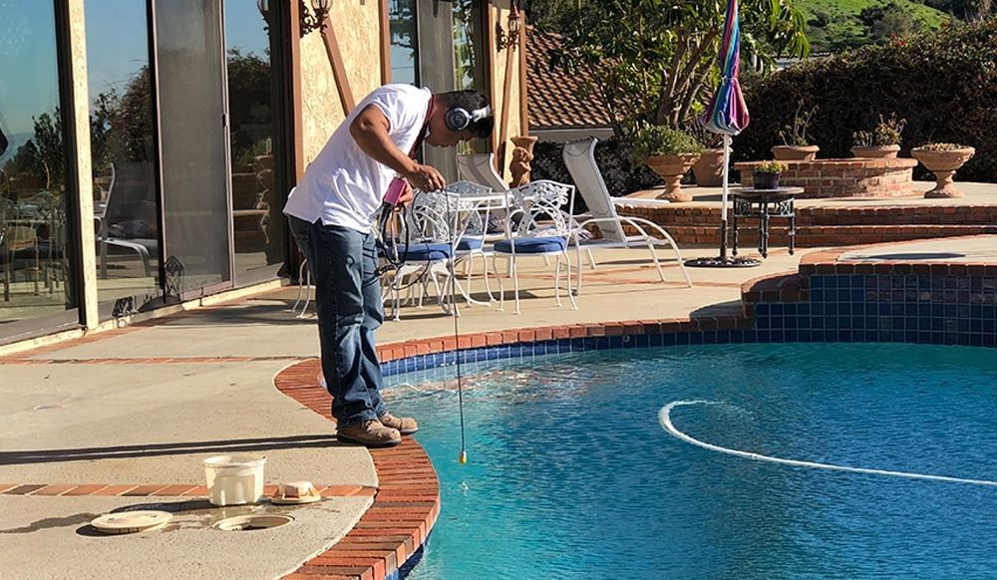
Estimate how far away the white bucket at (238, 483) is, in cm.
425.8
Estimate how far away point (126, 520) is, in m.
4.059
